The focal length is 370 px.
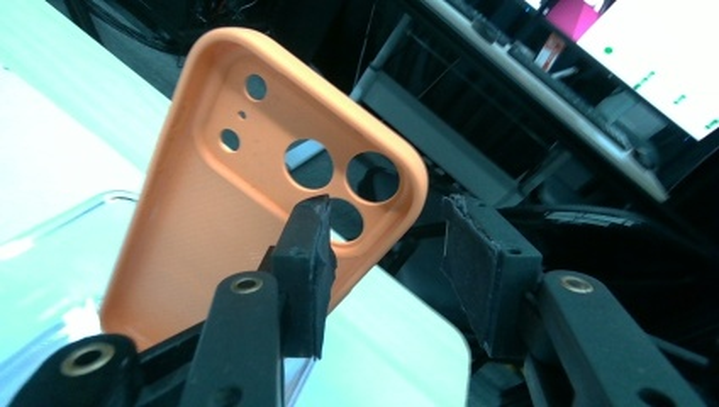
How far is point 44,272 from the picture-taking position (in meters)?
0.174

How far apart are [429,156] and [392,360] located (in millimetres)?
1340

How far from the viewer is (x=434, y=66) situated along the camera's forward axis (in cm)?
154.1

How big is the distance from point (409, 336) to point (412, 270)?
0.407 meters

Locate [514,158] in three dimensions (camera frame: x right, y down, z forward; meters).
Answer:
(0.719, -0.205, 1.696)

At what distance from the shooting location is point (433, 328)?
32.8cm

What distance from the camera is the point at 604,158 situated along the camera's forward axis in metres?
0.805

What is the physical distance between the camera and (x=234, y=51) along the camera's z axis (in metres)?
0.080

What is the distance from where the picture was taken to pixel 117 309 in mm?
143

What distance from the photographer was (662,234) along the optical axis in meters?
0.478

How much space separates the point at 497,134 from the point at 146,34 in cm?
150.8

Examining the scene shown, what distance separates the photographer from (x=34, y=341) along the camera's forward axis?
15.6 centimetres

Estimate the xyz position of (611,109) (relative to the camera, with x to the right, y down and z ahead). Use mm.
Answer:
(895, -332, 1296)

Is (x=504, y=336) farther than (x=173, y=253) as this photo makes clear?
No

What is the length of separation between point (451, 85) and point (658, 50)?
694mm

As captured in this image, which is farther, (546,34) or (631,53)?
(546,34)

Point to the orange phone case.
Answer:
[255, 204]

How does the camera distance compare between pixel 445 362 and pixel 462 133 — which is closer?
pixel 445 362
